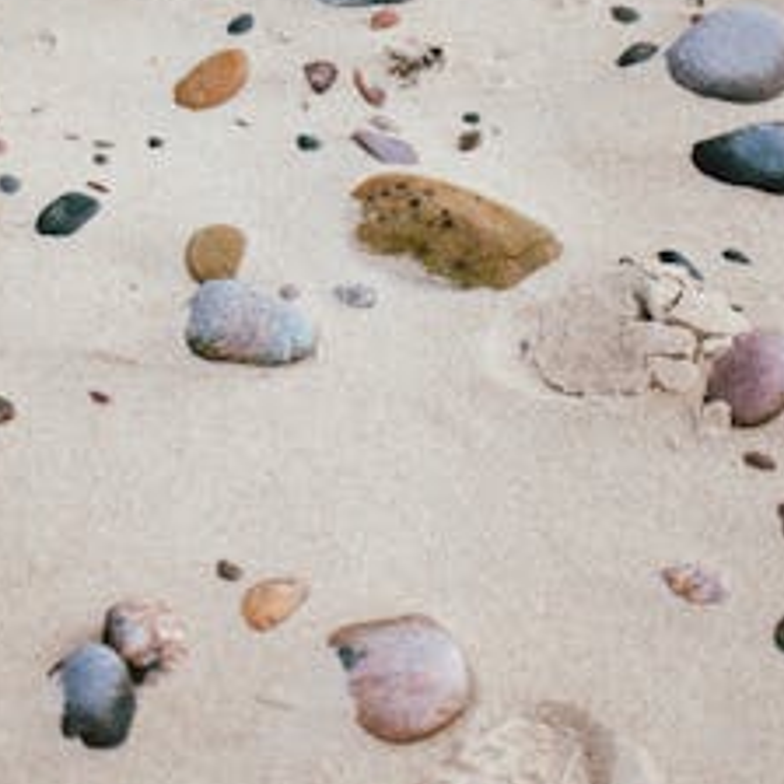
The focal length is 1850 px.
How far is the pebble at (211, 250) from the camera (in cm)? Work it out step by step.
Endpoints: (183, 253), (245, 253)
Real size ≈ 2.6 cm
Apparent size = 245 - 183 = 62 px
Distance from the camera = focal length · real size / apparent size = 1850 · 2.6 / 62 = 77.6 cm
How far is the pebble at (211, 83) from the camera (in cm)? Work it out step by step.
Endpoints: (174, 102), (248, 58)
Real size ≈ 3.9 cm
Apparent size = √((248 - 174)² + (102 - 58)²) = 86 px
Distance from the camera = focal length · real size / apparent size = 1850 · 3.9 / 86 = 83.9 cm
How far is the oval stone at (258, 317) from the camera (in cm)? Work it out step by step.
Endpoints: (185, 316), (317, 330)
Real size ≈ 5.3 cm
Apparent size = √((317 - 185)² + (330 - 316)²) = 133 px
Distance from the camera = focal length · real size / apparent size = 1850 · 5.3 / 133 = 73.7 cm
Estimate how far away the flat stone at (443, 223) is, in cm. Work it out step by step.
Endpoints: (352, 191), (546, 267)
Real size ≈ 8.7 cm
Apparent size = √((546 - 352)² + (267 - 191)²) = 208 px
Distance from the camera = focal length · real size / apparent size = 1850 · 8.7 / 208 = 77.4 cm
